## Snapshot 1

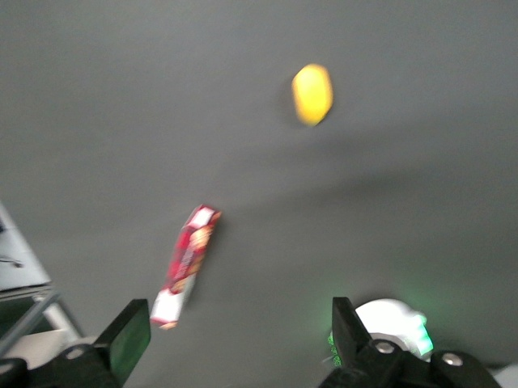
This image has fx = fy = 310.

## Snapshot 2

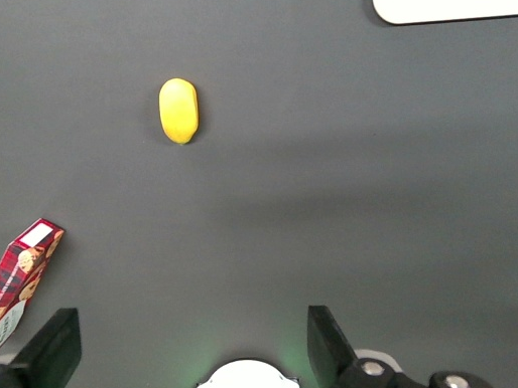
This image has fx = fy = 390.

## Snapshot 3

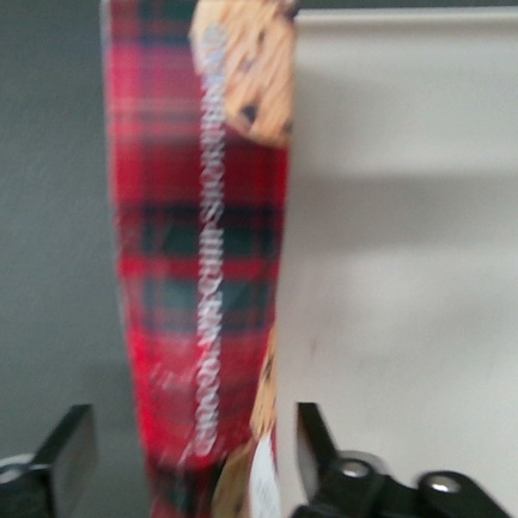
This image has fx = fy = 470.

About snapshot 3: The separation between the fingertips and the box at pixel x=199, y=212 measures 3.3in.
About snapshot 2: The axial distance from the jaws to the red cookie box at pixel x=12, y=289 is 12.2in.
